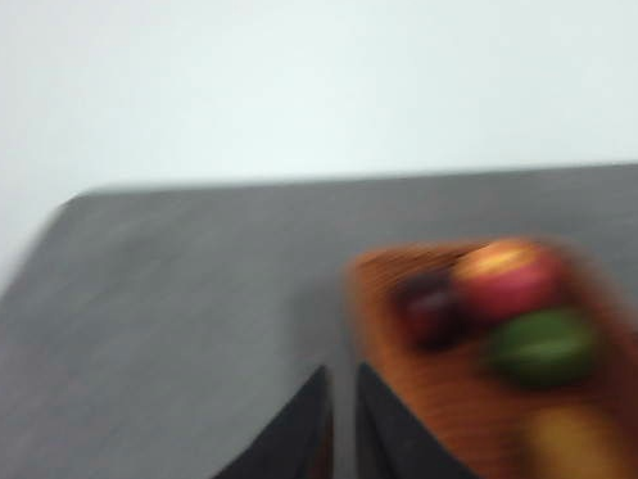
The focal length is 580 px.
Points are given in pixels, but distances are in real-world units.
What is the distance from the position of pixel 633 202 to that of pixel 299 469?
2.446 ft

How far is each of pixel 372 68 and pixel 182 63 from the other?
0.751ft

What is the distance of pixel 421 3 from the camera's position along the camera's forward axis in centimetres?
68.8

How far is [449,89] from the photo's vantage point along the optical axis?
0.745 m

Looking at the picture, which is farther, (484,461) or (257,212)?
(257,212)

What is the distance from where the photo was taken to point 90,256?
2.095ft

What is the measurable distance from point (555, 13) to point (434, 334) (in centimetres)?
48.0

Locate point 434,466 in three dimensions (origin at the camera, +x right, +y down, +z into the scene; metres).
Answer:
(0.016, 0.032, 0.081)

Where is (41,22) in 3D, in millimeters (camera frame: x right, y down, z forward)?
(-308, -242, 669)

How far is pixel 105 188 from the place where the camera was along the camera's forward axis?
77.3cm

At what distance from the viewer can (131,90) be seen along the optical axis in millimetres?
714

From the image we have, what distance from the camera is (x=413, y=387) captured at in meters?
0.435

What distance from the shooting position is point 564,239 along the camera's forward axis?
63.9cm

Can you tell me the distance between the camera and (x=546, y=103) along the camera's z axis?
0.766 m

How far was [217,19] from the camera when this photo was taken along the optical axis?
2.234 feet

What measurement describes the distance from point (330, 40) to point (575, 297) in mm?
418

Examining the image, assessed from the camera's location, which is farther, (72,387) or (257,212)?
(257,212)

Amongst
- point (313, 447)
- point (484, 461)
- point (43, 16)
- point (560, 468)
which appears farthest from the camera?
point (43, 16)

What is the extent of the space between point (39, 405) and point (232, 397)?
14.5cm

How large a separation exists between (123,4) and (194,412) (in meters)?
0.470

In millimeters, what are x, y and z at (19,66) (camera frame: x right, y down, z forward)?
(-342, -199, 689)

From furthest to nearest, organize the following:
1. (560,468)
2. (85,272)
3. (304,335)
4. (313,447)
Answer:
(85,272) > (304,335) > (560,468) > (313,447)
